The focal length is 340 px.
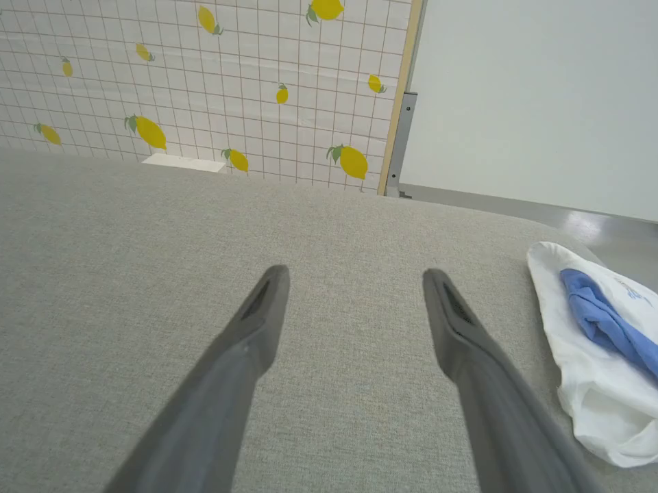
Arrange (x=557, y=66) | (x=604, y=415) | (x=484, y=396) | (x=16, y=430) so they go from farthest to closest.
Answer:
(x=557, y=66)
(x=604, y=415)
(x=16, y=430)
(x=484, y=396)

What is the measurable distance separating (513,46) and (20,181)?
1.09 meters

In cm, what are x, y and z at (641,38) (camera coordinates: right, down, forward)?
(82.6, -55.3, 81.4)

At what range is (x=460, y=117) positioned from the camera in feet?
3.27

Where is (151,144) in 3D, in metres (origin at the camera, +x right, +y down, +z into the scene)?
(-0.531, -0.306, 1.019)

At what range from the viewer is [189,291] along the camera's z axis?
28.5 centimetres

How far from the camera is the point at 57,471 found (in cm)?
18.4

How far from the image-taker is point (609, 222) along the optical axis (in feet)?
4.05

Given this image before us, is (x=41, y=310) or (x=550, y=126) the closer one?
(x=41, y=310)

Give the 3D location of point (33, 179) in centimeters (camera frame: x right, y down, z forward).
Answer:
(-36.6, -8.3, 41.9)

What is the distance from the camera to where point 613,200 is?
1.08m

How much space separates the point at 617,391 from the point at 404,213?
10.88 inches

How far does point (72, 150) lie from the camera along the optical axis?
1.07 m

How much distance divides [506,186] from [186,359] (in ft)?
3.77

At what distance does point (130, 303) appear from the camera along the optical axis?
10.67 inches

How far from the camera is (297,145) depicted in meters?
0.95

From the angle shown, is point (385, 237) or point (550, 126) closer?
point (385, 237)

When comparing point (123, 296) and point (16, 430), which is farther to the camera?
point (123, 296)

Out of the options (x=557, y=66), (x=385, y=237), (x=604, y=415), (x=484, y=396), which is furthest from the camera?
(x=557, y=66)

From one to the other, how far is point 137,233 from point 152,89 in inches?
30.11

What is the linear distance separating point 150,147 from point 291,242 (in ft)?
2.91

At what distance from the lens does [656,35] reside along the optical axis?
2.641 ft

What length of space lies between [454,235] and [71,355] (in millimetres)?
384
